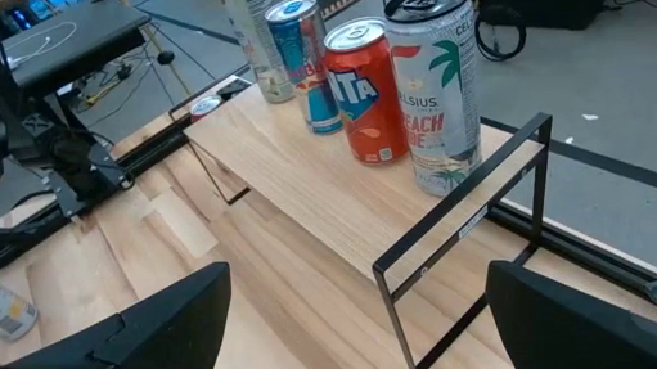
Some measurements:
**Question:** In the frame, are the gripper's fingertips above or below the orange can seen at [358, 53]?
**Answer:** In the frame, the gripper's fingertips are below the orange can seen at [358, 53].

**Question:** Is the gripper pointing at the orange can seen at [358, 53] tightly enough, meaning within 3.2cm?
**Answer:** no

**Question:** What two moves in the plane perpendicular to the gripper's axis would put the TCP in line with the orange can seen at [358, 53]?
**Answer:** You'd move 15mm to the right and 52mm up.

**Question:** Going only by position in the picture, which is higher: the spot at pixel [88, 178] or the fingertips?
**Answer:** In the picture, the spot at pixel [88, 178] appears higher than the fingertips.

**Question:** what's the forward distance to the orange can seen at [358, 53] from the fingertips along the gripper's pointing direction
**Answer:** The orange can seen at [358, 53]: 249mm.

